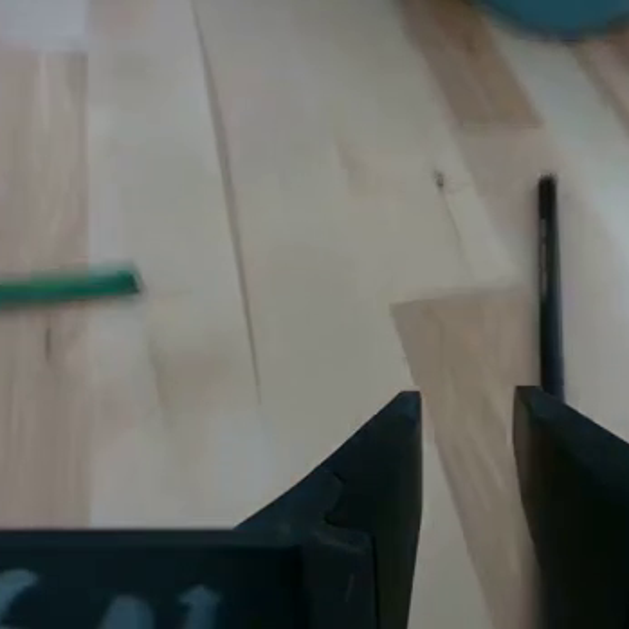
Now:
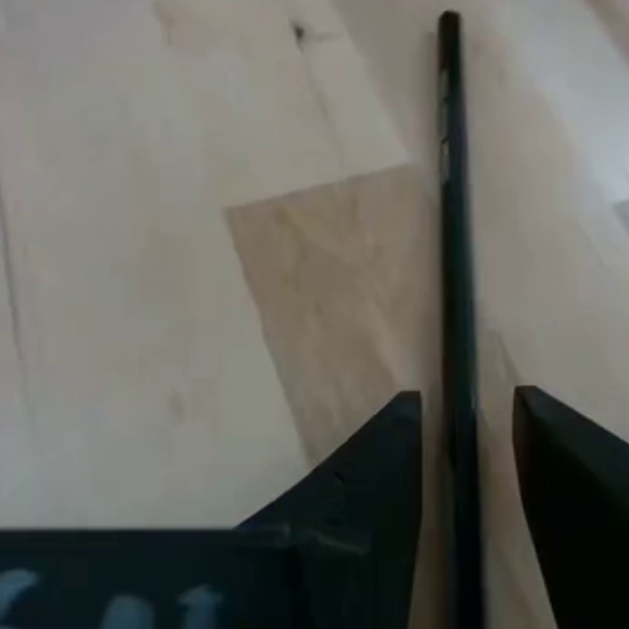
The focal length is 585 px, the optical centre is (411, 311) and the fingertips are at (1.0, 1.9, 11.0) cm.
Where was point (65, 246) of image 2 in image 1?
[285, 320]
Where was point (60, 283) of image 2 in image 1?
[282, 346]
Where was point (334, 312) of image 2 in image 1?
[465, 383]
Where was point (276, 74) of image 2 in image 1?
[423, 212]
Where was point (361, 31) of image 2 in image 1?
[484, 184]
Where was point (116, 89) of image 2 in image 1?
[314, 213]
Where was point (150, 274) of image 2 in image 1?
[340, 346]
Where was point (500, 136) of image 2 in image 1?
[582, 265]
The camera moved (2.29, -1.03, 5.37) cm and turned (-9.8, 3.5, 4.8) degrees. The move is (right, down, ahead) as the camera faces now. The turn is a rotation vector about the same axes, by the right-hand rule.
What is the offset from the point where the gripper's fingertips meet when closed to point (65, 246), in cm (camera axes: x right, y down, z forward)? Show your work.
Match in image 1: (285, 320)
Lens distortion: small
Corrected for the turn = (285, 320) rotated by (9.8, -3.5, -4.8) degrees = (242, 231)
Shift in x = 242 - 65 = 177 px
Pixels from centre = 242 - 411 = -169 px
Depth = (focal length * move right - pixels from centre * move ahead) / shift = (585 * 2.29 - (-169) * 5.37) / 177 = (1339.65 - (-907.53)) / 177 = 2247.18 / 177 = 12.7 cm
Right of the camera = (x - centre x) * depth / focal length = (65 - 411) * 12.7 / 585 = -7.5 cm
Down from the camera = (y - centre y) * depth / focal length = (246 - 311) * 12.7 / 585 = -1.4 cm
Offset = (right, down, depth) - fingertips = (-7.5, -1.4, 12.7) - (1.0, 1.9, 11.0) = (-8.5, -3.3, 1.7) cm
Between the fingers? no
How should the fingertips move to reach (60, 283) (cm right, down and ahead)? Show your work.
Match in image 1: (282, 346)
Lens distortion: small
Corrected for the turn = (282, 346) rotated by (9.8, -3.5, -4.8) degrees = (243, 258)
Shift in x = 243 - 60 = 183 px
Pixels from centre = 243 - 411 = -168 px
Depth = (focal length * move right - pixels from centre * move ahead) / shift = (585 * 2.29 - (-168) * 5.37) / 183 = (1339.65 - (-902.16)) / 183 = 2241.81 / 183 = 12.3 cm
Right of the camera = (x - centre x) * depth / focal length = (60 - 411) * 12.3 / 585 = -7.4 cm
Down from the camera = (y - centre y) * depth / focal length = (283 - 311) * 12.3 / 585 = -0.6 cm
Offset = (right, down, depth) - fingertips = (-7.4, -0.6, 12.3) - (1.0, 1.9, 11.0) = (-8.4, -2.5, 1.3) cm
Between the fingers? no
